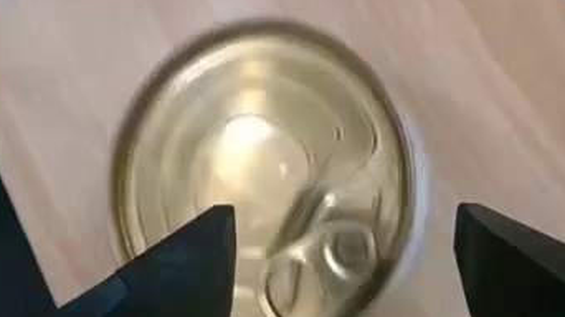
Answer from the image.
Find which of the green-labelled tin at (x=258, y=193) and the surface at (x=2, y=78) lies farther from the camera.
Answer:
Probably the surface at (x=2, y=78).
Given the surface at (x=481, y=81) and the surface at (x=220, y=240), return the one farther from the camera.
Answer:
It's the surface at (x=481, y=81).
What's the z-distance of the surface at (x=446, y=264) from the camera?
Answer:
Around 15.7 centimeters.
What's the distance to the surface at (x=321, y=261) from the camera position?
Answer:
Around 13.1 centimeters.
Report the depth value at the surface at (x=483, y=42).
Answer:
I'd estimate 15.8 centimeters.
